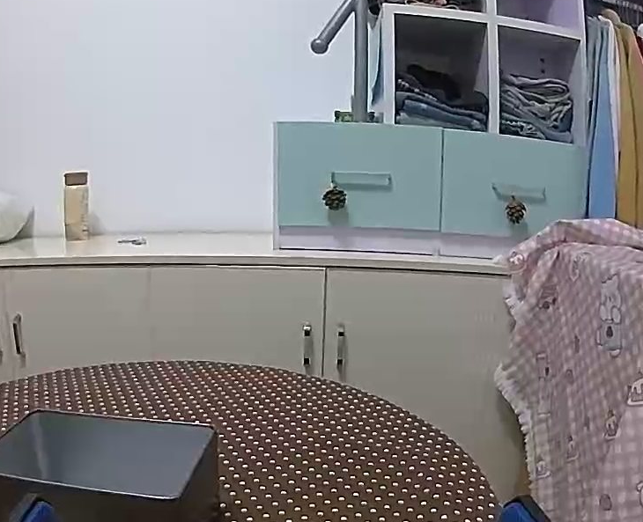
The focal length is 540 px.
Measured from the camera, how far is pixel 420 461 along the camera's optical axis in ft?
1.38

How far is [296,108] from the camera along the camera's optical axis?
1.52 metres

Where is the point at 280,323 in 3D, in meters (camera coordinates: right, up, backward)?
(-0.086, -0.131, -1.138)

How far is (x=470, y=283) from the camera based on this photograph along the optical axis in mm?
1129

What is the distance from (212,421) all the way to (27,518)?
419mm

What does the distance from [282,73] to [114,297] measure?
0.80m

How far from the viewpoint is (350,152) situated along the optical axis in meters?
1.19

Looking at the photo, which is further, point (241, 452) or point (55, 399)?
point (55, 399)

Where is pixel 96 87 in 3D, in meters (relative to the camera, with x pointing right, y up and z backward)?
(-0.667, 0.553, -1.510)

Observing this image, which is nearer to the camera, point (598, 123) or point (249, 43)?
point (598, 123)

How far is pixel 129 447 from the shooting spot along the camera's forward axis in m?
0.30

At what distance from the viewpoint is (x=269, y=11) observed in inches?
58.23

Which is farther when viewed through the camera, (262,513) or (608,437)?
(608,437)

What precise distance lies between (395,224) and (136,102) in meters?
0.86

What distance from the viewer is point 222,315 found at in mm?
1135

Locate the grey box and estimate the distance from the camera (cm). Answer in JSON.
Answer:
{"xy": [99, 494], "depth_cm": 24.9}

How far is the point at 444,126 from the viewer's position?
1.20 metres

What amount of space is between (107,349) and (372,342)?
23.10 inches
